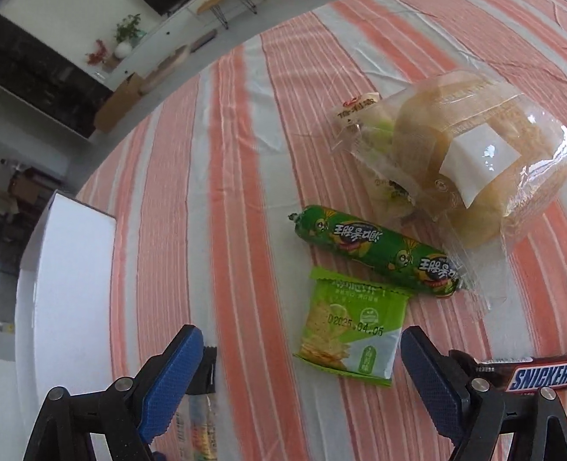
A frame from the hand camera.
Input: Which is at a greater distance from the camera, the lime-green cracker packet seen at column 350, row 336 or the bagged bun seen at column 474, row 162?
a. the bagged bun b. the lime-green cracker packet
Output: b
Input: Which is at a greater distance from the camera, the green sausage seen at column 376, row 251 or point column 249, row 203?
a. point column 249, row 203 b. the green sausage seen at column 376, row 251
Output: a
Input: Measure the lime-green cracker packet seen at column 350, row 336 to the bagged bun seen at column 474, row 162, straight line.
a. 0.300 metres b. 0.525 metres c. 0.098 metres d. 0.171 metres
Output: c
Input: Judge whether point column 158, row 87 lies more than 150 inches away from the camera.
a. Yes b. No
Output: b
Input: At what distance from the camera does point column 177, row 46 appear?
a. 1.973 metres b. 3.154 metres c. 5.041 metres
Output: a
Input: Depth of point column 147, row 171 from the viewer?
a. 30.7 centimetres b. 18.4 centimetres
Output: a
